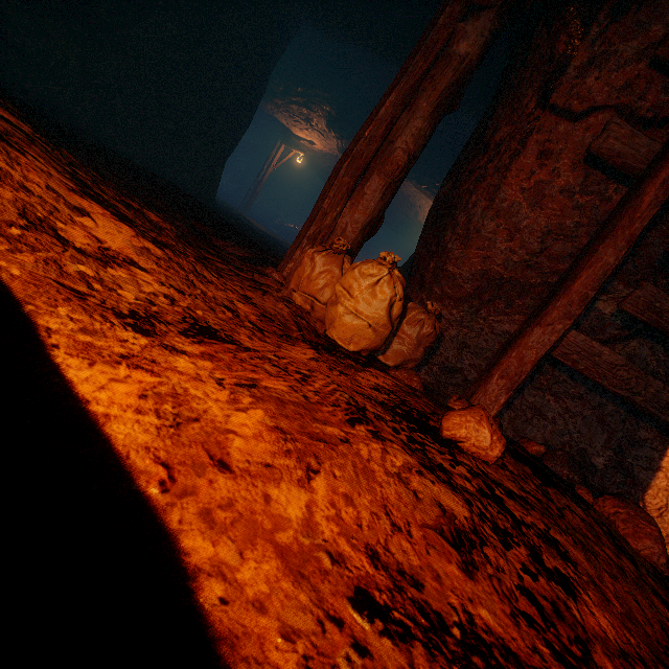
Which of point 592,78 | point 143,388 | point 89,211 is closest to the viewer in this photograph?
point 143,388

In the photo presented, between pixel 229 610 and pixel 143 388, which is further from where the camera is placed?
pixel 143 388

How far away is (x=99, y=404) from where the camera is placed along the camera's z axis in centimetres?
66

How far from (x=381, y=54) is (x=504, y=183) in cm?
601

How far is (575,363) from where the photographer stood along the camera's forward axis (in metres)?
2.48

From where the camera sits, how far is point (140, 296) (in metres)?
1.27

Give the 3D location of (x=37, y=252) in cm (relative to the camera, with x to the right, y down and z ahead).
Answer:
(-95, -26, 107)

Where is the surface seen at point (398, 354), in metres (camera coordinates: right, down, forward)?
(0.52, 0.17, 2.71)

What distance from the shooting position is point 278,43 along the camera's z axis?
290 inches

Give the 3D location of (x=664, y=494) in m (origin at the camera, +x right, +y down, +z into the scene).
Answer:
(2.60, 1.27, 2.64)

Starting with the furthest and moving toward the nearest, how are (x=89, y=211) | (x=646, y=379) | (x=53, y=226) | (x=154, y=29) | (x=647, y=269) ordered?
(x=154, y=29)
(x=647, y=269)
(x=646, y=379)
(x=89, y=211)
(x=53, y=226)

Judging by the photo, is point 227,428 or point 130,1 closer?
point 227,428

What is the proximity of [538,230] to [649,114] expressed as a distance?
1041 mm

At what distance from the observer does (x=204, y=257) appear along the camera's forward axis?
2363 mm

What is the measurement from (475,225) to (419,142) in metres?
0.92

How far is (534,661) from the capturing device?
25.3 inches

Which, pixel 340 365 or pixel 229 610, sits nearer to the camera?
pixel 229 610

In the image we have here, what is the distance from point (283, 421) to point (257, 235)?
7368mm

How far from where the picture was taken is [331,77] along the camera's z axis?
34.2 ft

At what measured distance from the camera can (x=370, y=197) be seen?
2797 mm

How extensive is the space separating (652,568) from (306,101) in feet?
48.6

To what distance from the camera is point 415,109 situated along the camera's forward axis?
8.82ft

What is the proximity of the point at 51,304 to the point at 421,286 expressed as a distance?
3.13 metres
